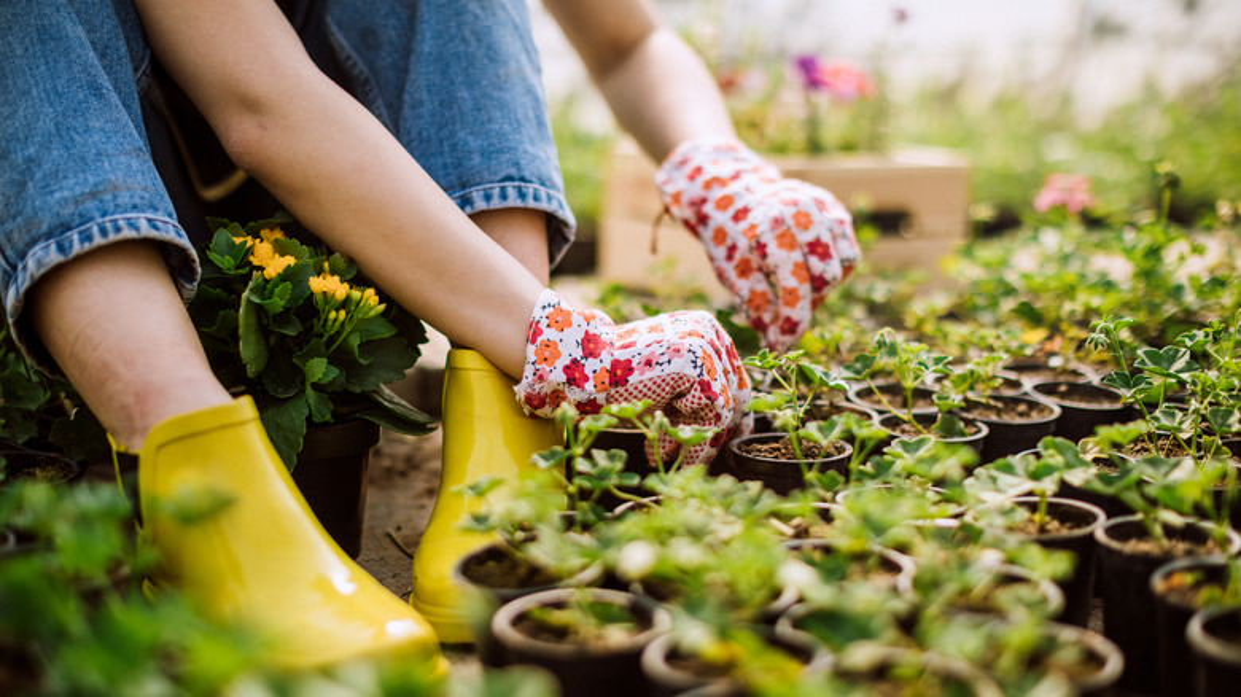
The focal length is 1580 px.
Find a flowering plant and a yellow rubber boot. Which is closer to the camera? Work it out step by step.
Flowering plant: pixel (301, 334), depth ≈ 114.3 cm
Yellow rubber boot: pixel (266, 549), depth ≈ 96.6 cm
Compare the depths: 96.6 < 114.3
Closer: yellow rubber boot
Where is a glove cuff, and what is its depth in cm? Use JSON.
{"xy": [565, 357], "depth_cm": 110.0}
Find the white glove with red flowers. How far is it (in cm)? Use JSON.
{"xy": [635, 368], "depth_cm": 110.6}
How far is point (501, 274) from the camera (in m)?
1.109
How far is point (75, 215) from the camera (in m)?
0.988
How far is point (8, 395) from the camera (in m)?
1.126
